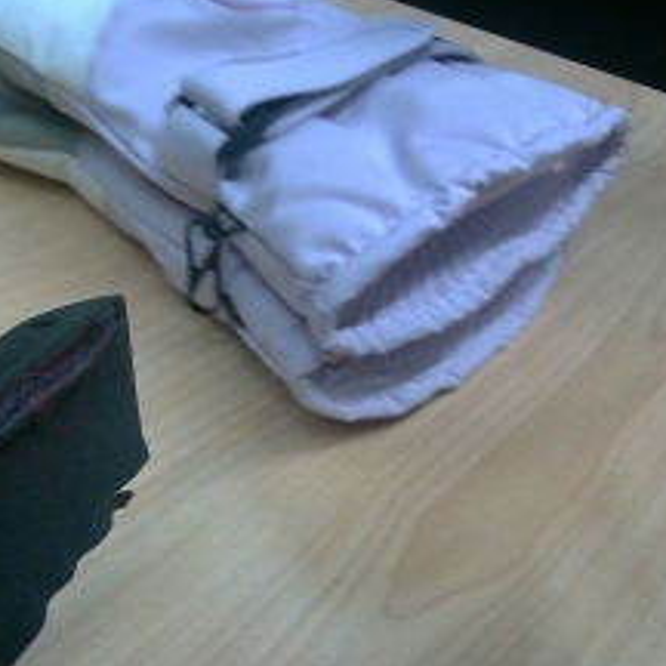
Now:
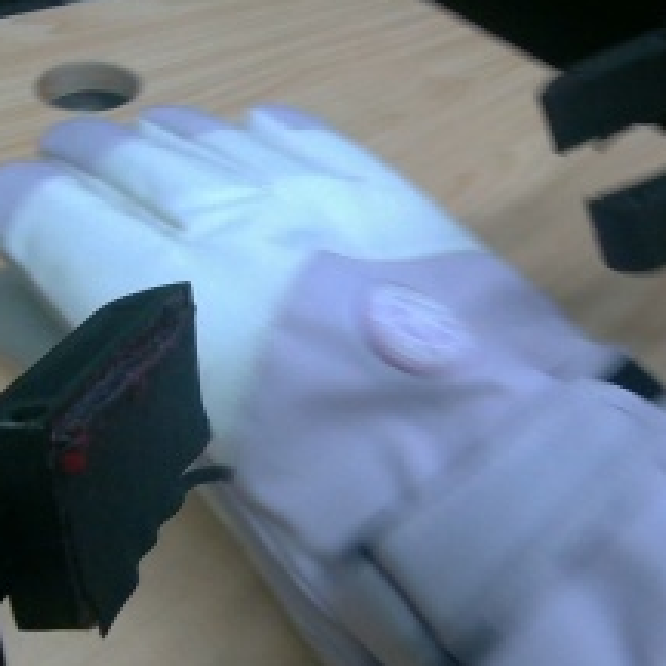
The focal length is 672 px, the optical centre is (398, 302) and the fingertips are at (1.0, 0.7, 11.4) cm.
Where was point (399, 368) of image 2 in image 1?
[225, 5]
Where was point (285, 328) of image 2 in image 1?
out of view
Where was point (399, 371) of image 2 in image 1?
[223, 7]
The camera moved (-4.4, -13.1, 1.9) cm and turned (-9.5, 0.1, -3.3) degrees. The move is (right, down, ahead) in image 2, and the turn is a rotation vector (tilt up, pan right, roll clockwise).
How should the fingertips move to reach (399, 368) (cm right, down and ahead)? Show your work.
Match in image 1: (225, 5)
Lens distortion: small
With the camera's turn undone = (225, 5) rotated by (9.5, -0.1, 3.3) degrees = (230, -151)
Disparity in y = -151 - 368 = -519 px
Pixels from centre = -151 - 302 = -453 px
Depth = (focal length * move down - pixels from centre * move ahead) / disparity = (672 * (-13.1) - (-453) * 1.9) / (-519) = (-8803.2 - (-860.7)) / (-519) = -7942.5 / (-519) = 15.3 cm
Right of the camera = (x - centre x) * depth / focal length = (399 - 398) * 15.3 / 672 = 0.0 cm
Down from the camera = (y - centre y) * depth / focal length = (368 - 302) * 15.3 / 672 = 1.5 cm
From the fingertips = (right, down, depth) - fingertips = (0.0, 1.5, 15.3) - (1.0, 0.7, 11.4) = (-1.0, 0.8, 3.9) cm
If I closed now, would that point be between the fingertips? no
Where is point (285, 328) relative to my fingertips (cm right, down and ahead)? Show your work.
Match in image 1: out of view, so can't triangulate
Estimated depth ~ 15.5 cm
Right of the camera = (x - centre x) * depth / focal length = (285 - 398) * 15.5 / 672 = -2.6 cm
Down from the camera = (y - centre y) * depth / focal length = (328 - 302) * 15.5 / 672 = 0.6 cm
From the fingertips = (right, down, depth) - fingertips = (-2.6, 0.6, 15.5) - (1.0, 0.7, 11.4) = (-3.6, -0.1, 4.1) cm
If I closed now, would that point be between the fingertips? no
